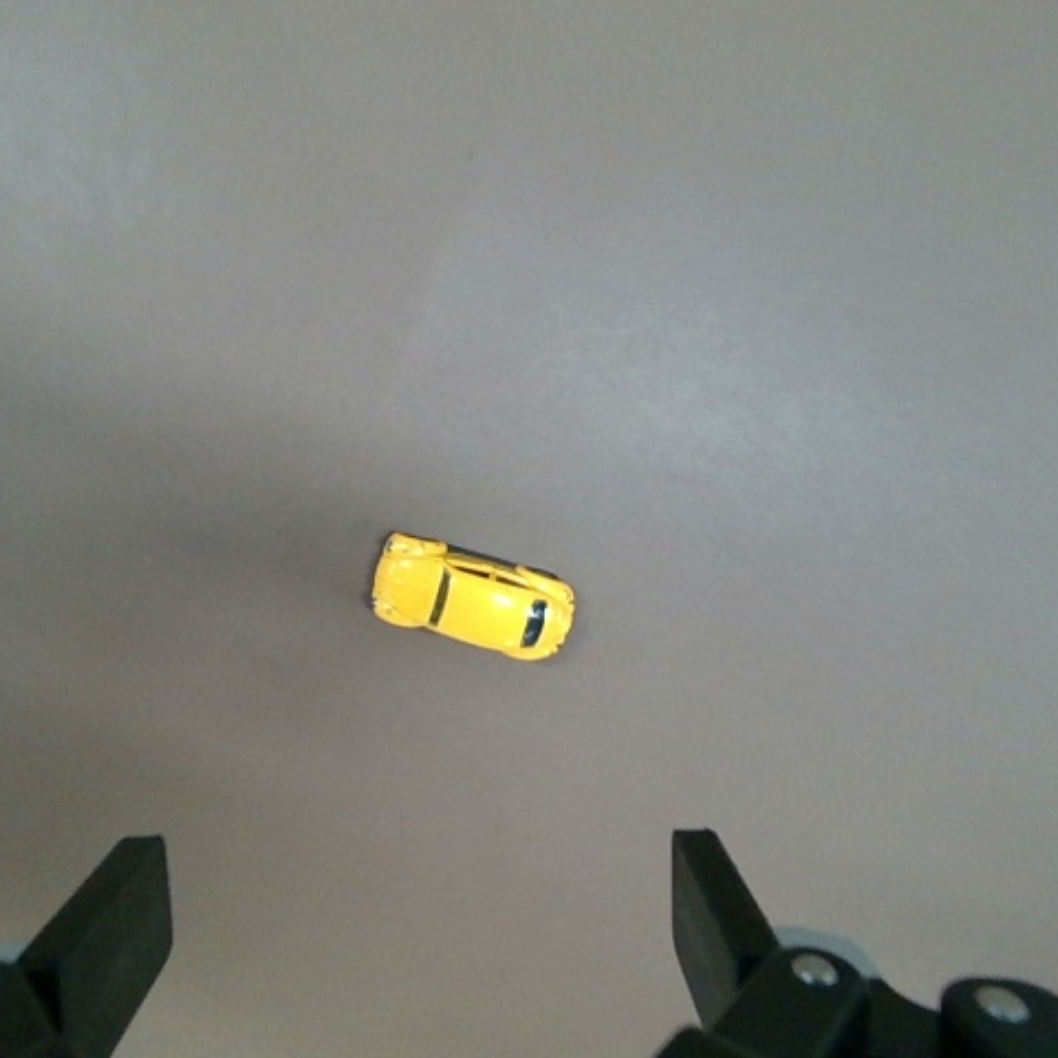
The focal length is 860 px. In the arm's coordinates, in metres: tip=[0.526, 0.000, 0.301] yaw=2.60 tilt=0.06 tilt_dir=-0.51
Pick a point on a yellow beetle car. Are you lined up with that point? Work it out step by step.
Yellow beetle car: at (470, 596)
Going straight down, the gripper lands at: (483, 589)
Offset right in the image ≈ -0.007 m
Offset up in the image ≈ -0.003 m
Image right, in the arm's axes = (cos(yaw), sin(yaw)) = (cos(2.60), sin(2.60)) = (-0.857, 0.516)
Image up, in the arm's axes = (-sin(yaw), cos(yaw)) = (-0.516, -0.857)
Move = offset right * image right + offset up * image up = -0.007 * (-0.857, 0.516) + (-0.003) * (-0.516, -0.857) = (0.008, -0.001) m
Target = tip + move = (0.526, 0.000) + (0.008, -0.001) = (0.534, -0.001) m
Length of the move = sqrt(0.008^2 + (-0.001)^2) = 0.008 m
Lined up (within 0.02 m)? 0.008 < 0.02, so yes
